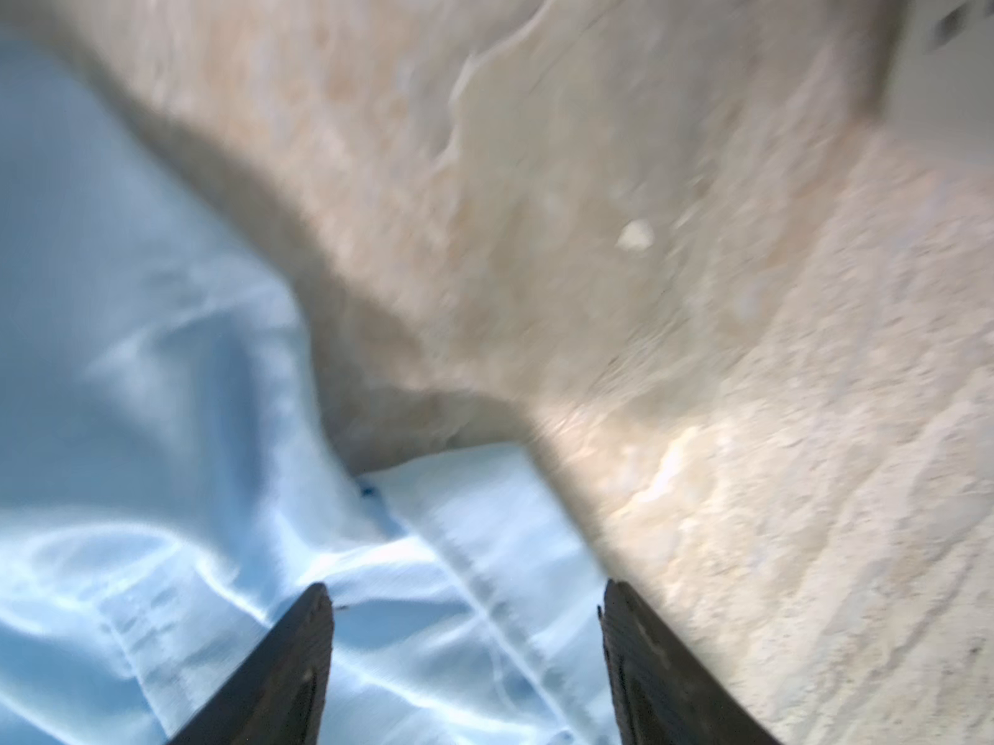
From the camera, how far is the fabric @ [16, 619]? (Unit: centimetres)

11.7 centimetres from the camera.

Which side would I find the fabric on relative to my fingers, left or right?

From what I can see, left.

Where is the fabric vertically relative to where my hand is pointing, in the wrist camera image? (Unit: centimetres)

Roughly 2.4 centimetres down.

